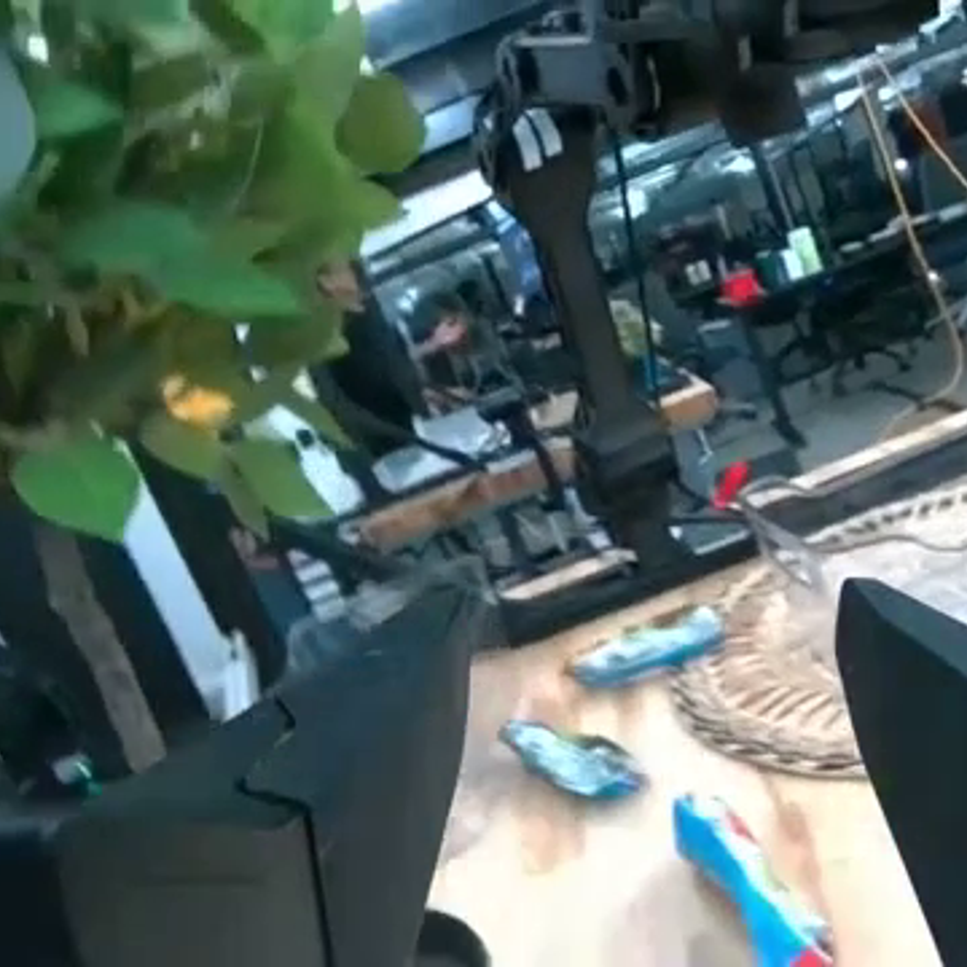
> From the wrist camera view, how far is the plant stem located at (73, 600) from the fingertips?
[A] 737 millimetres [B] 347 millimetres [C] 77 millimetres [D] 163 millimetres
[D]
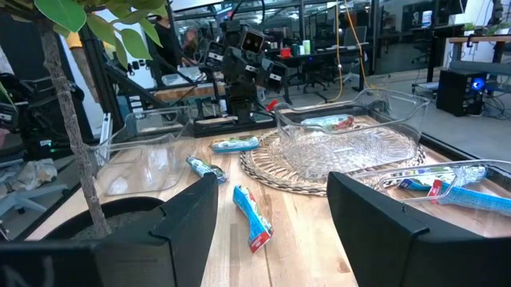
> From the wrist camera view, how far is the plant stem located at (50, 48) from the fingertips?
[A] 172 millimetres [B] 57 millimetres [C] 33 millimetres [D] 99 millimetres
[A]
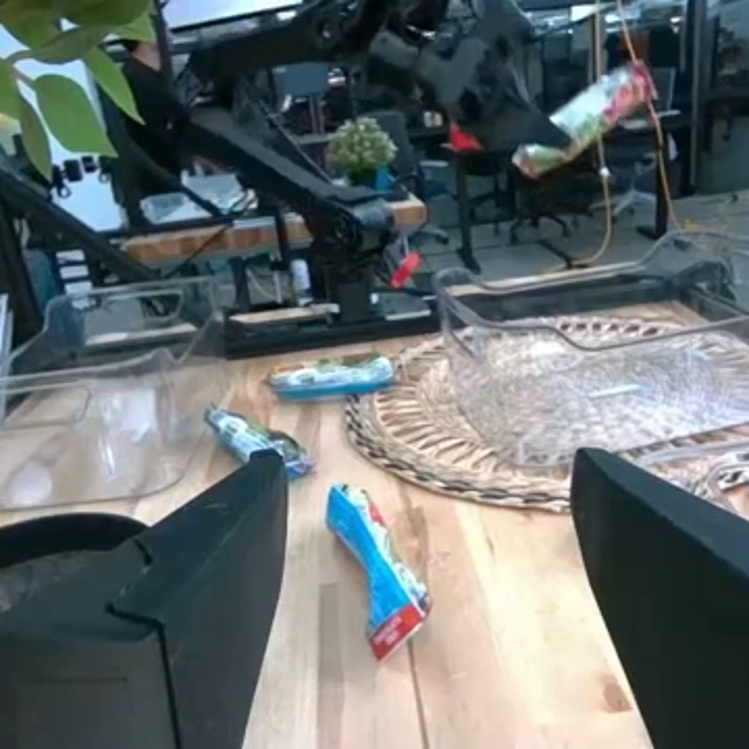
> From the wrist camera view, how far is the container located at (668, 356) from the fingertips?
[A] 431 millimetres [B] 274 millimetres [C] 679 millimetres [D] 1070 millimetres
[A]
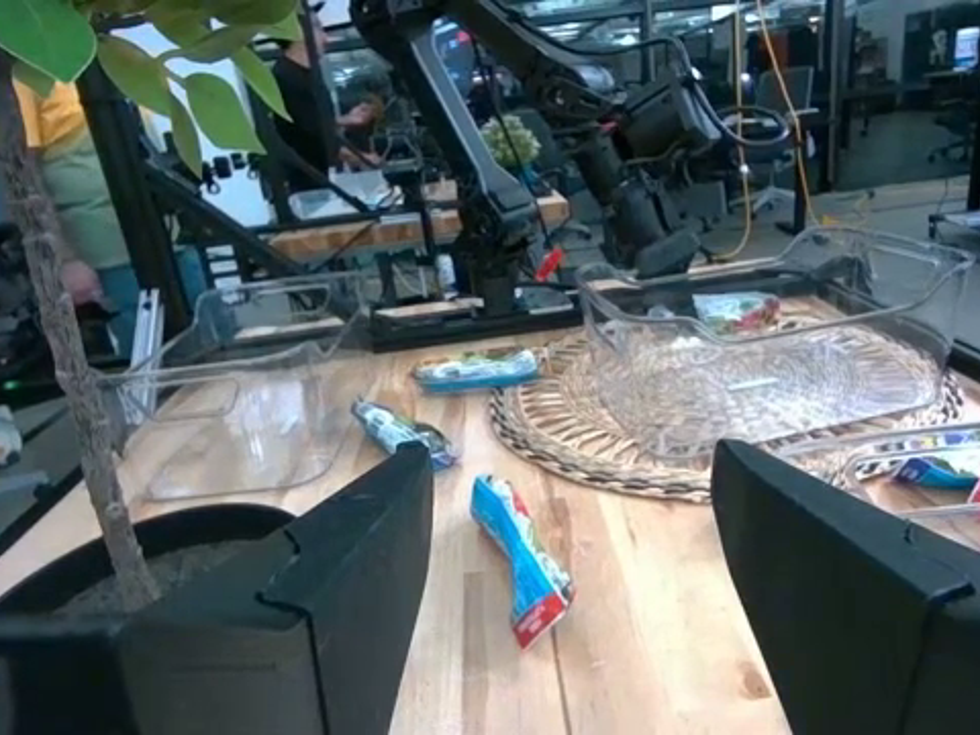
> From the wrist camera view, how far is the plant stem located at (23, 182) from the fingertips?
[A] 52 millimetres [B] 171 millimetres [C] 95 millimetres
[B]
